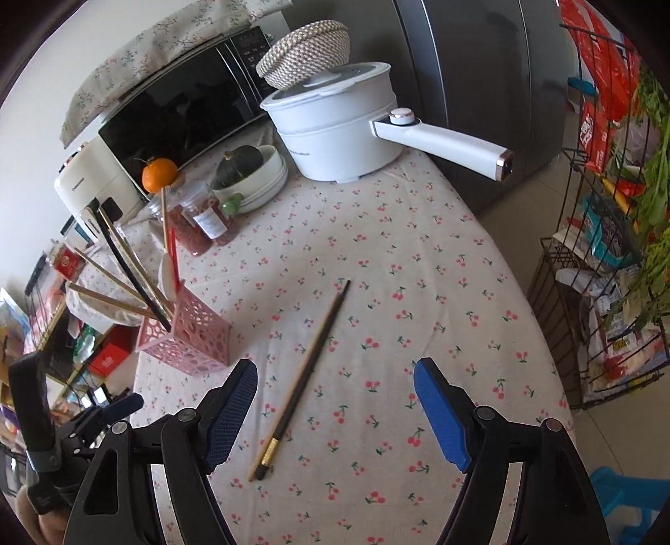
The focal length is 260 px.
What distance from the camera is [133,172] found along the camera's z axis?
421mm

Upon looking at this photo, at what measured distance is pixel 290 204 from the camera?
440 mm

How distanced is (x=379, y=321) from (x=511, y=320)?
5.57 inches

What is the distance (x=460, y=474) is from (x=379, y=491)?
0.233 ft

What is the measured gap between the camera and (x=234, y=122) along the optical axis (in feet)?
1.588

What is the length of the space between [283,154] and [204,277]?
381 mm

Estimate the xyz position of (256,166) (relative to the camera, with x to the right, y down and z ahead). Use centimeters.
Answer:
(-15.2, -24.3, 42.8)

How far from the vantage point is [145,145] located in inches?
15.72

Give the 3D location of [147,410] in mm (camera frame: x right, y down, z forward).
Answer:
(-300, 182, 296)

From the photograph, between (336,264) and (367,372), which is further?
(336,264)

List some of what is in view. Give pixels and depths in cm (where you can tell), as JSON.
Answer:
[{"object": "white electric pot", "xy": [335, 138], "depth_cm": 34.2}, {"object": "blue stool", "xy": [628, 499]}, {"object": "pink lattice basket", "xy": [188, 335], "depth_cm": 24.5}, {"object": "squash", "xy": [237, 165], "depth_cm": 41.1}]

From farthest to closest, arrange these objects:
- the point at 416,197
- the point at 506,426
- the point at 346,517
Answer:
the point at 416,197 → the point at 346,517 → the point at 506,426

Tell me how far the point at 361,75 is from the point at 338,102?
5.9cm

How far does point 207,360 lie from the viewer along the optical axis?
27.3 cm

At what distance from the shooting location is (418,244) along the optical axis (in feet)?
1.016

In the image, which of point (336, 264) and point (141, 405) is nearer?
point (141, 405)

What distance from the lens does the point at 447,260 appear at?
0.283 m

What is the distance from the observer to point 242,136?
21.52 inches
